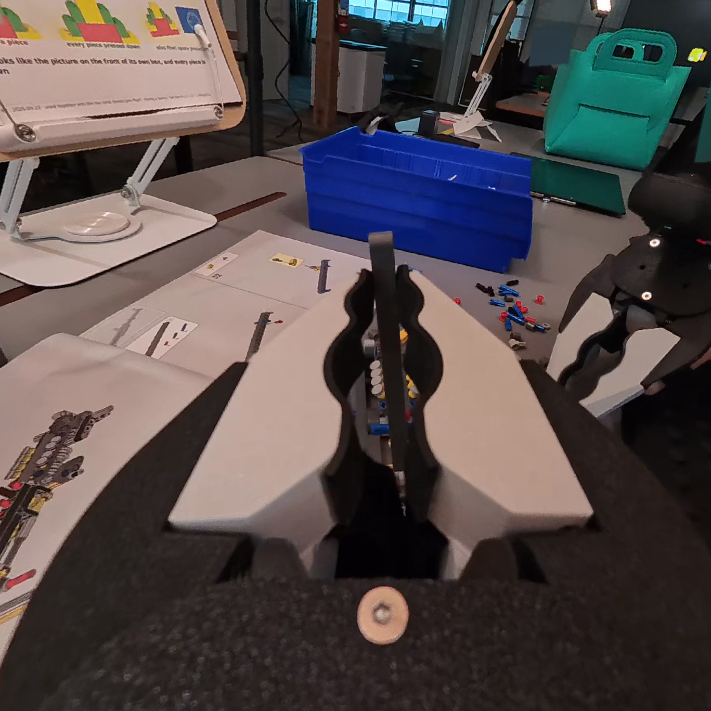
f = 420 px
Along the camera's viewing axis, the spot at pixel (259, 76) is 74.3 centimetres out.
The spot at pixel (162, 344) is at a depth of 34.8 centimetres.
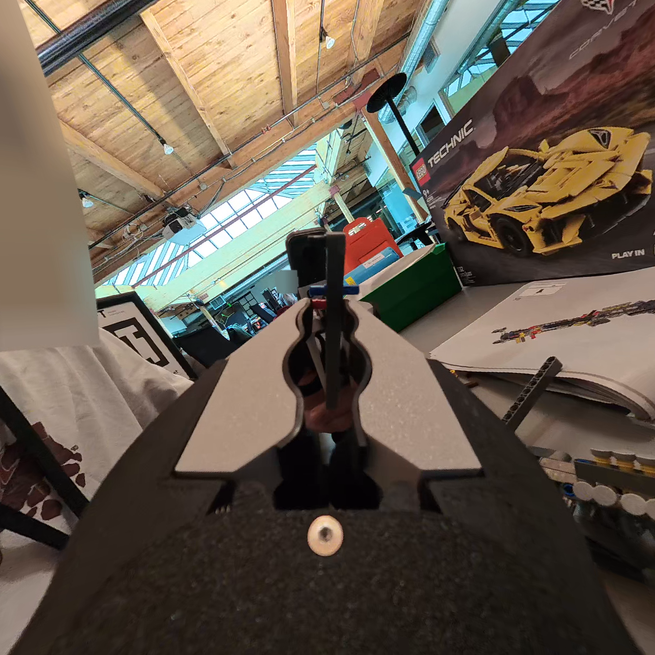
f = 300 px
Along the camera's viewing axis, the spot at pixel (294, 365) is 10.0 centimetres out.
The spot at pixel (518, 327) is at a depth of 34.7 centimetres.
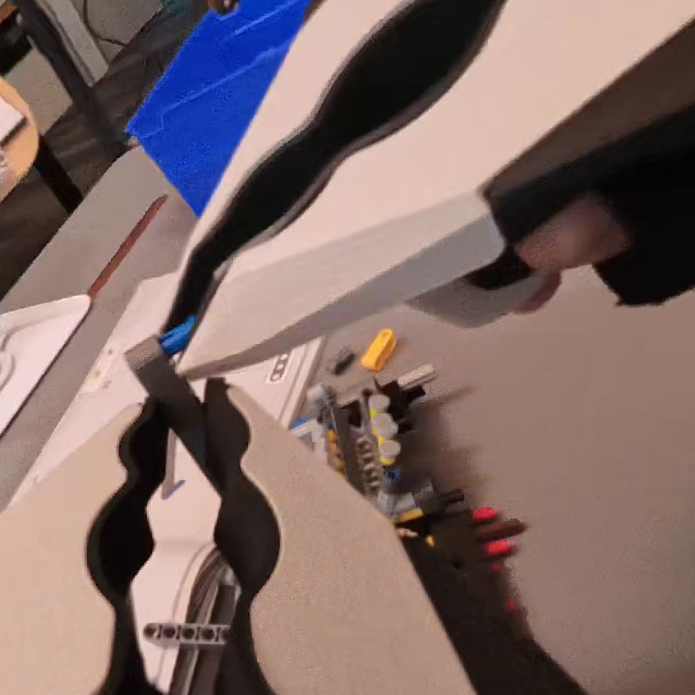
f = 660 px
Along the camera's viewing axis, the spot at pixel (468, 486) is 28.0 centimetres out.
The spot at pixel (523, 165) is at a depth of 10.6 centimetres.
